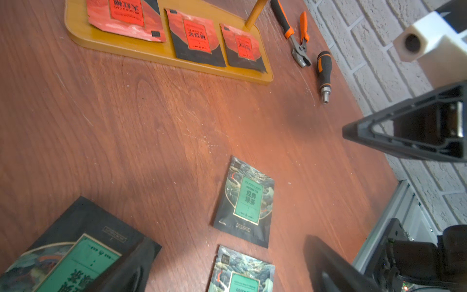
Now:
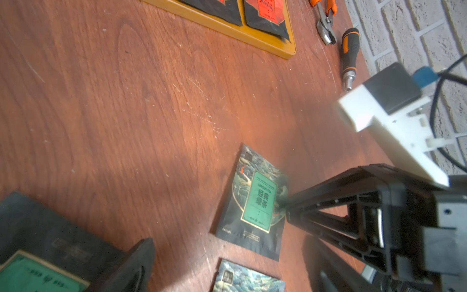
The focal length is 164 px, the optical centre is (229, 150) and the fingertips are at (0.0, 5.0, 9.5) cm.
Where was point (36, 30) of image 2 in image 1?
[87, 93]
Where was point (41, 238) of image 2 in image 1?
[96, 226]
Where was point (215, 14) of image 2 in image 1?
[204, 62]
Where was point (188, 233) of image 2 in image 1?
[192, 225]
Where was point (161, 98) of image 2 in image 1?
[168, 127]
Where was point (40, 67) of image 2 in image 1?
[90, 116]
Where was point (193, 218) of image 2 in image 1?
[195, 213]
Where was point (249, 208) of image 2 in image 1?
[240, 205]
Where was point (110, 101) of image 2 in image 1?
[133, 133]
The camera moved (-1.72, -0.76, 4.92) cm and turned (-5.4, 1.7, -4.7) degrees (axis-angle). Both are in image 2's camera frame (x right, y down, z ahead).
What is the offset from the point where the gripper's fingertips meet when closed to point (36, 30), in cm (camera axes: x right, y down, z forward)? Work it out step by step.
Same point in image 1: (87, 93)
Lens distortion: small
With the camera's turn undone = (87, 93) rotated by (5.4, -1.7, 4.7) degrees = (78, 60)
Shift in x = 78 - 36 = 42 px
Pixels from centre = 78 - 229 = -151 px
Depth = (focal length * move right - pixels from centre * move ahead) / shift = (164 * (-1.72) - (-151) * 4.92) / 42 = (-282.08 - (-742.92)) / 42 = 460.84 / 42 = 11.0 cm
Right of the camera: about -13.0 cm
Down from the camera: about -7.6 cm
From the fingertips = (right, down, depth) - fingertips = (-13.0, -7.6, 11.0) - (0.0, 5.0, 9.5) = (-13.0, -12.6, 1.5) cm
Would closing now pinch that exact spot? no
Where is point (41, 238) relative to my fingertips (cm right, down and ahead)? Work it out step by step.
Same point in image 1: (96, 226)
Lens distortion: small
With the camera's turn undone = (96, 226) rotated by (5.4, -1.7, 4.7) degrees = (88, 199)
Shift in x = 88 - 41 = 47 px
Pixels from centre = 88 - 229 = -141 px
Depth = (focal length * move right - pixels from centre * move ahead) / shift = (164 * (-1.72) - (-141) * 4.92) / 47 = (-282.08 - (-693.72)) / 47 = 411.64 / 47 = 8.8 cm
Right of the camera: about -10.2 cm
Down from the camera: about 4.4 cm
From the fingertips = (right, down, depth) - fingertips = (-10.2, 4.4, 8.8) - (0.0, 5.0, 9.5) = (-10.2, -0.6, -0.7) cm
Would closing now pinch that exact spot? no
